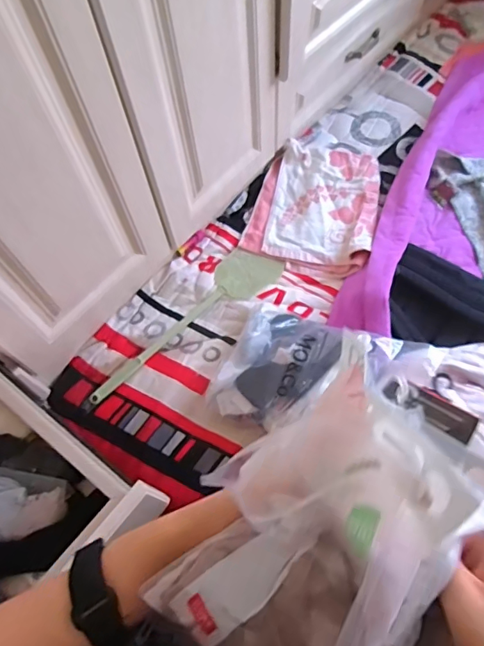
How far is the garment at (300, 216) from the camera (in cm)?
115.6
